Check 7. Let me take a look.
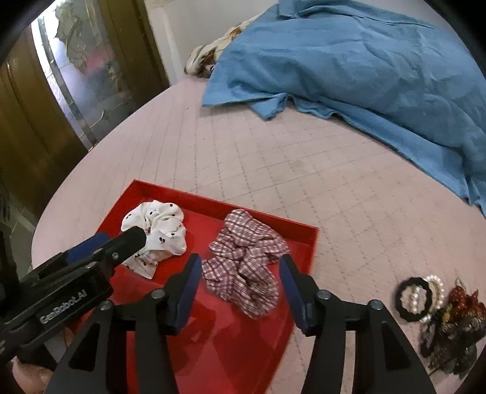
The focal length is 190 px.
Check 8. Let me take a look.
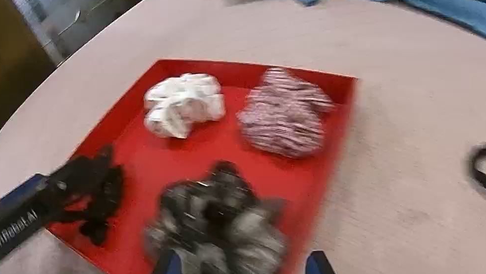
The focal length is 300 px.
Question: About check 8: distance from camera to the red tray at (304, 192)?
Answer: 23.0 centimetres

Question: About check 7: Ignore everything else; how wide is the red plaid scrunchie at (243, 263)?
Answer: 6.5 centimetres

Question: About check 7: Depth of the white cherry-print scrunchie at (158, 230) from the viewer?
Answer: 17.0 centimetres

